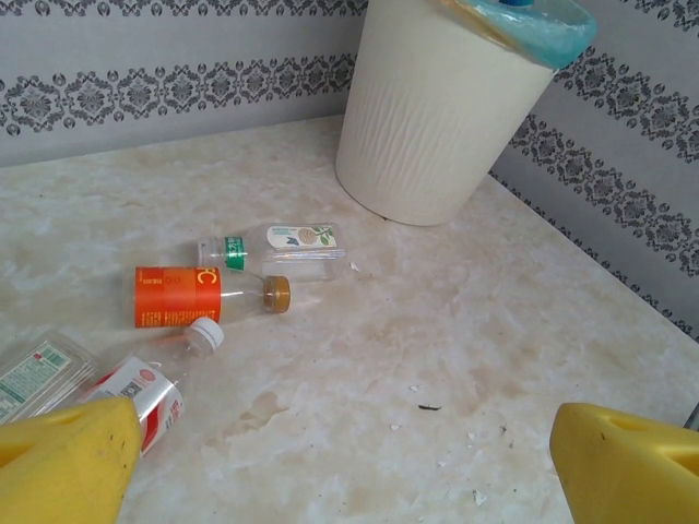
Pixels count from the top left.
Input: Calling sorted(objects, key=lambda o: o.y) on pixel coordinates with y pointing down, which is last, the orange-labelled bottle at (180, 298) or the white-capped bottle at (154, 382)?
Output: the white-capped bottle
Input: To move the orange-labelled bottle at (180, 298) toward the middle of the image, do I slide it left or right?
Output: right
